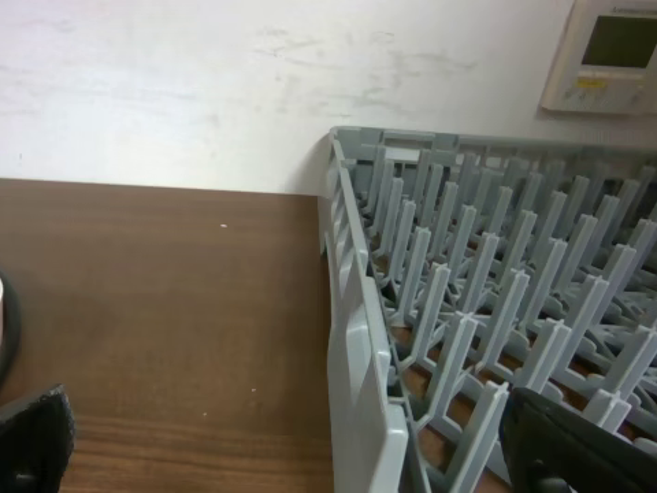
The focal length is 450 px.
Relative to the camera, the surface at 173,421 sits at a depth of 281 mm.
The estimated distance from the surface at 483,91 to the surface at 21,141 is 604 mm.
As far as I can tell, the surface at 483,91 is 573 mm from the camera.
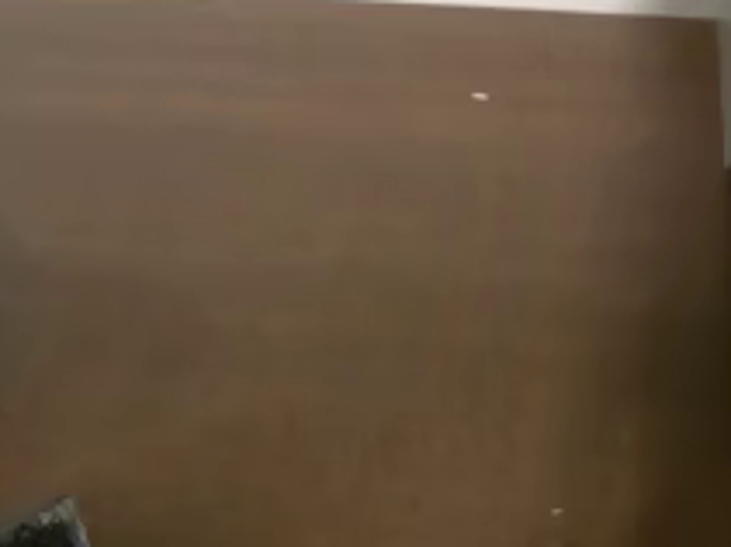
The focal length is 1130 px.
Relative to the camera, the surface at 687,465 sits at a depth of 331 mm.
The estimated distance from the surface at 393,22 to the surface at 136,102 is 141 mm.
As far as I can tell, the surface at 136,102 is 541 mm from the camera.
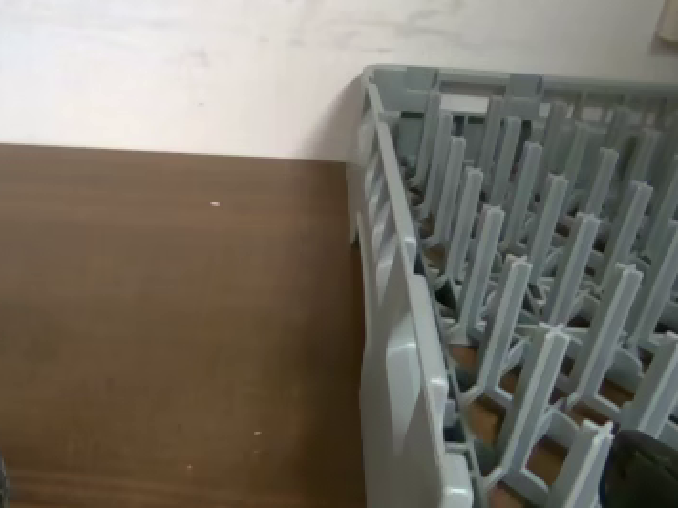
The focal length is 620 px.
Relative to the camera, the surface at 270,205 sits at a depth of 532 mm.
The estimated distance from the surface at 270,205 to the surface at 73,4 is 252 mm.
As far as I can tell, the surface at 155,438 is 309 mm from the camera.
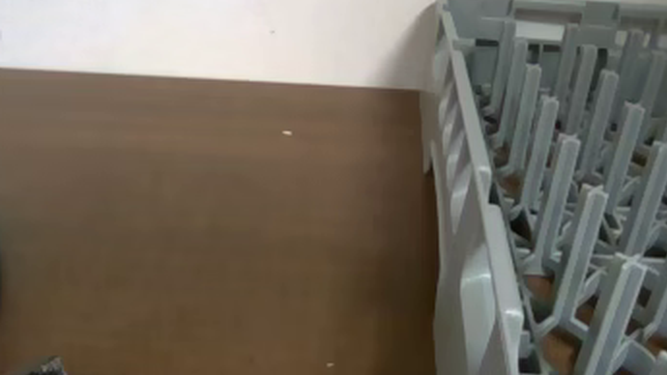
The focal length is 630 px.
Relative to the camera, the surface at 319,279 sits at a depth of 376 mm.
The estimated distance from the surface at 176,205 to the surface at 627,261 is 296 mm.
As far as I can tell, the surface at 625,116 is 409 mm from the camera.
